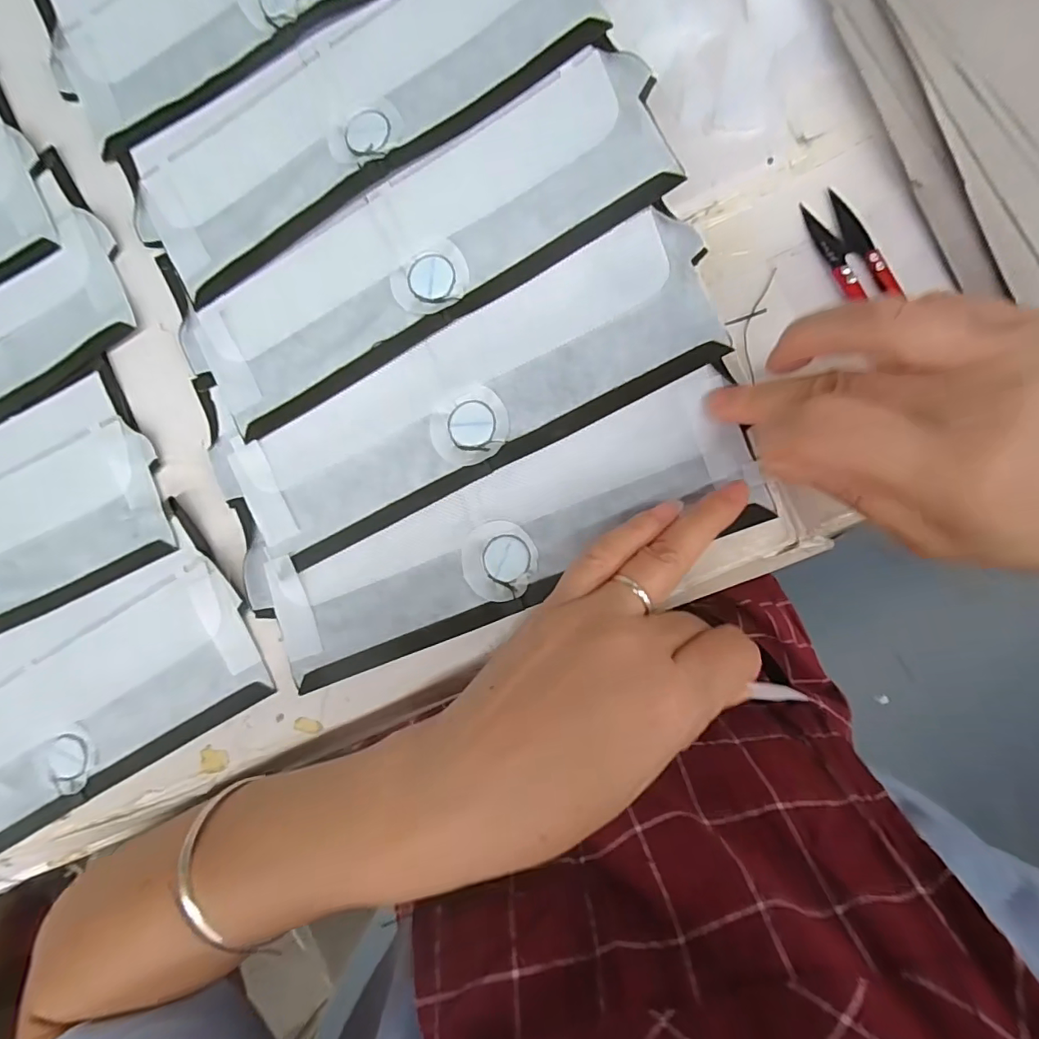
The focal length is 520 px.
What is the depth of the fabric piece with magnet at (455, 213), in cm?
23.9
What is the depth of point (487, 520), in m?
0.235
